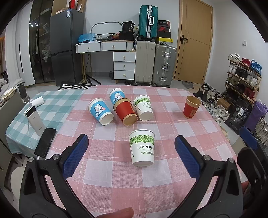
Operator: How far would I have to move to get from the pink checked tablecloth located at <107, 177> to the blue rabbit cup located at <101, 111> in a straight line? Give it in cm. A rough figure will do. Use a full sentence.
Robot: The pink checked tablecloth located at <107, 177> and the blue rabbit cup located at <101, 111> sit about 23 cm from each other.
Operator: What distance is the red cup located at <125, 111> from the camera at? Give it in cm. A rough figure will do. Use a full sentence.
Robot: The red cup located at <125, 111> has a depth from the camera of 38 cm.
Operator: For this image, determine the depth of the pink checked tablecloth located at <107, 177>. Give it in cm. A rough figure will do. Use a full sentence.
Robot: Seen from the camera, the pink checked tablecloth located at <107, 177> lies at a depth of 22 cm.
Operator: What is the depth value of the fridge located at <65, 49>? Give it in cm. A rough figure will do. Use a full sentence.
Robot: In this image, the depth of the fridge located at <65, 49> is roughly 148 cm.
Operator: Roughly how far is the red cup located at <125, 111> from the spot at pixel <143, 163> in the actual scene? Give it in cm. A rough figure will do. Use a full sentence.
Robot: A string stretched from the red cup located at <125, 111> to the spot at pixel <143, 163> would measure 20 cm.
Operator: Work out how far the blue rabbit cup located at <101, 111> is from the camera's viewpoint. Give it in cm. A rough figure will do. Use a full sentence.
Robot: The blue rabbit cup located at <101, 111> appears at a camera distance of 37 cm.
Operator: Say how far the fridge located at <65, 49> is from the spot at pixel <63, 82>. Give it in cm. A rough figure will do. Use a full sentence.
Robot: The straight-line distance between the fridge located at <65, 49> and the spot at pixel <63, 82> is 76 cm.
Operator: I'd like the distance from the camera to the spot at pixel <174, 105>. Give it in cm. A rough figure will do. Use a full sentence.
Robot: The camera sees the spot at pixel <174, 105> at a depth of 53 cm.
